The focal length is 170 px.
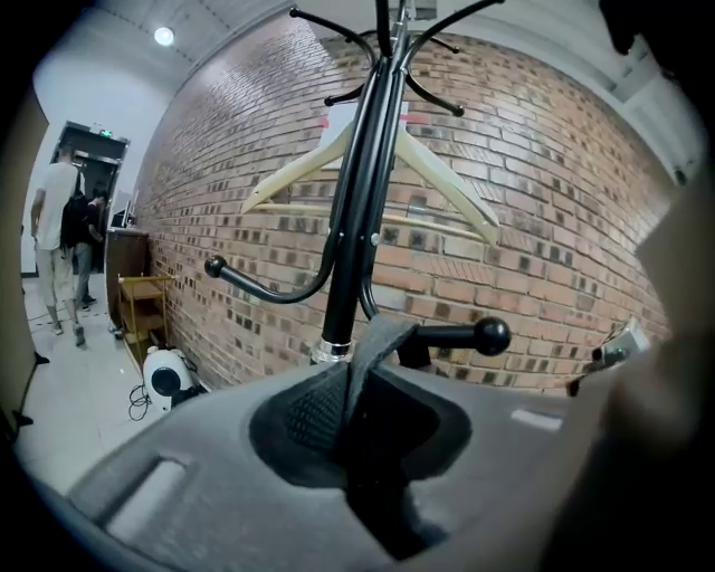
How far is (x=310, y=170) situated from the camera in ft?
0.707

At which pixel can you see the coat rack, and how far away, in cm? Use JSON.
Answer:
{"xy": [355, 222], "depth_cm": 14.6}

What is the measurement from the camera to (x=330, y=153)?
200mm

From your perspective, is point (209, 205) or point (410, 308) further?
point (209, 205)

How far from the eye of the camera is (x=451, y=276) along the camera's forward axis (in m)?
0.420

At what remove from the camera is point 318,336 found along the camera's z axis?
53.3cm

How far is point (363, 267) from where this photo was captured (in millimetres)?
151

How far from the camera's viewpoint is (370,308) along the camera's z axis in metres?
0.149

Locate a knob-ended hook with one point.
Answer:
(463, 334)

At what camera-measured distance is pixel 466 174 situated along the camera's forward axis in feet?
1.263

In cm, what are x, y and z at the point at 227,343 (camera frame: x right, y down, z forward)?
(-63.0, 28.5, 67.0)

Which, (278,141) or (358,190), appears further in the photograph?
(278,141)

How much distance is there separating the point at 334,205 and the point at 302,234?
0.418 metres

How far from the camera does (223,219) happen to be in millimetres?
628

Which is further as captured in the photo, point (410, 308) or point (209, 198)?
point (209, 198)

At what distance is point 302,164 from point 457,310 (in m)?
0.482

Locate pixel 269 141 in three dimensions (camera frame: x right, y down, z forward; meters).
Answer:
(-0.378, -0.616, 0.544)

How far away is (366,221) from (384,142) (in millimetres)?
87

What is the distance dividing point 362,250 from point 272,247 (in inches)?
20.73
